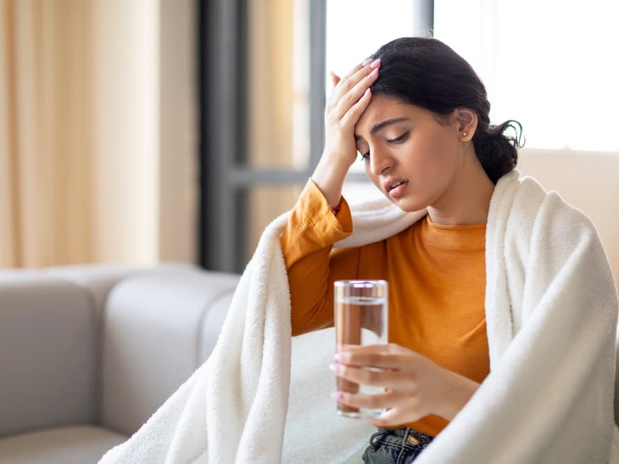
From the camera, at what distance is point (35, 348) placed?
213 cm

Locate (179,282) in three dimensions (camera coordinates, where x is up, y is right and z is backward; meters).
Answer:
(-0.14, -0.36, -2.17)

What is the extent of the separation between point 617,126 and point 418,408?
1655 mm

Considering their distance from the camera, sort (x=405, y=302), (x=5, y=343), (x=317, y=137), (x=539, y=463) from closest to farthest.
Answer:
(x=539, y=463), (x=405, y=302), (x=5, y=343), (x=317, y=137)

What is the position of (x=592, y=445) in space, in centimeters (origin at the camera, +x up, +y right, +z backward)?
(-33, 43, -121)

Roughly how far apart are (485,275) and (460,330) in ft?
0.33

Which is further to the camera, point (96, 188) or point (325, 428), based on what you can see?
point (96, 188)

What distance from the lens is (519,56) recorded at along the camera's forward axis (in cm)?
237

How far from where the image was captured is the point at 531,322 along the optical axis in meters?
1.15

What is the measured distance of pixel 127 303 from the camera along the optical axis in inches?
85.8

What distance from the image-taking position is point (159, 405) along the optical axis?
6.67 feet

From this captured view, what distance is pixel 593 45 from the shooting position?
2319mm

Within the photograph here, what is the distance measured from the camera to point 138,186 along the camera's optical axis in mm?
3240

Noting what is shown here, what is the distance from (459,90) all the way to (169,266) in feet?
4.65

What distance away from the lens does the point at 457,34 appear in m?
2.34

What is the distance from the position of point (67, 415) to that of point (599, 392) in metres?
1.52

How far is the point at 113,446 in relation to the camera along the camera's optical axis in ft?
6.48

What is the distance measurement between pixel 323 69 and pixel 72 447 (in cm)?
161

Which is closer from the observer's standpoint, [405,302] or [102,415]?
[405,302]

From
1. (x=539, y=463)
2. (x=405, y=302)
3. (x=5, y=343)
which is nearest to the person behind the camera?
(x=539, y=463)

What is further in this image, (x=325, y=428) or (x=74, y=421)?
(x=74, y=421)

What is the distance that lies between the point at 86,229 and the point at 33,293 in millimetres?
1291

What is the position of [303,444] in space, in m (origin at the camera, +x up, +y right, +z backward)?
(-0.43, -0.01, -1.58)
